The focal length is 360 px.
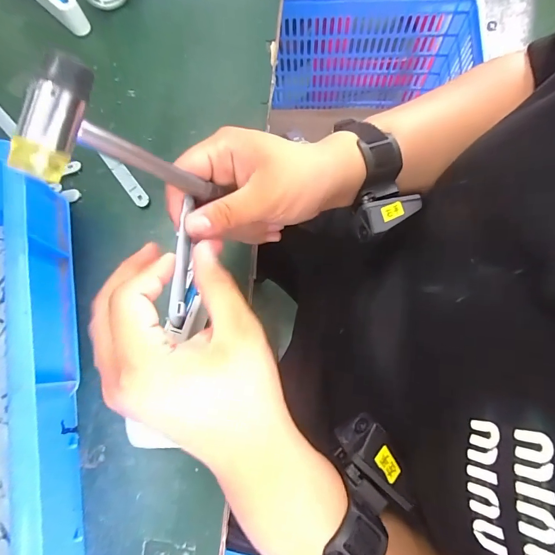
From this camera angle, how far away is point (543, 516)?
6.50 inches

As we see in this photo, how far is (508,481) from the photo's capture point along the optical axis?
0.181 metres

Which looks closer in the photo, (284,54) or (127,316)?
(127,316)

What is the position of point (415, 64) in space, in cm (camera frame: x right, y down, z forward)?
(39.2, -60.7, 101.5)

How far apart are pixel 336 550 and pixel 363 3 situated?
1.040 metres

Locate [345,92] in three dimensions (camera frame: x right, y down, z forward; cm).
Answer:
(21.5, -58.6, 113.2)

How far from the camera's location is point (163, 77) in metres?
0.424

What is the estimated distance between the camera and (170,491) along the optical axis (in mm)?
322

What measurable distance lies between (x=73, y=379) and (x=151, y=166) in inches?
8.95

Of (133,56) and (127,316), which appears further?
(133,56)

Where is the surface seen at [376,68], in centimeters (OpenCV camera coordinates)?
(29.1, -61.2, 104.6)

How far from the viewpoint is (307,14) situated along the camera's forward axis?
876 millimetres

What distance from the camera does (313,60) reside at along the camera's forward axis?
1.018 metres

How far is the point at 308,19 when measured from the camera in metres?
0.890

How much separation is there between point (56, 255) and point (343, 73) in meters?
1.007

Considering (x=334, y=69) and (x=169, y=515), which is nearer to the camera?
(x=169, y=515)

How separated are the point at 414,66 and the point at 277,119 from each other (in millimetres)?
442

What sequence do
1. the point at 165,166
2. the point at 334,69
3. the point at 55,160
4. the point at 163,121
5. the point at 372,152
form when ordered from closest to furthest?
the point at 55,160 → the point at 165,166 → the point at 372,152 → the point at 163,121 → the point at 334,69

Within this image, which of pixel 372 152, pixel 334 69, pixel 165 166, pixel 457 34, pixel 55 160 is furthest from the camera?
pixel 334 69

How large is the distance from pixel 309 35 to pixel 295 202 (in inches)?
35.21

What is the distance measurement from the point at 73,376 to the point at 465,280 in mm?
350

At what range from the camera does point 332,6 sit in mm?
856

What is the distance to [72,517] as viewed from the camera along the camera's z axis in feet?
0.999
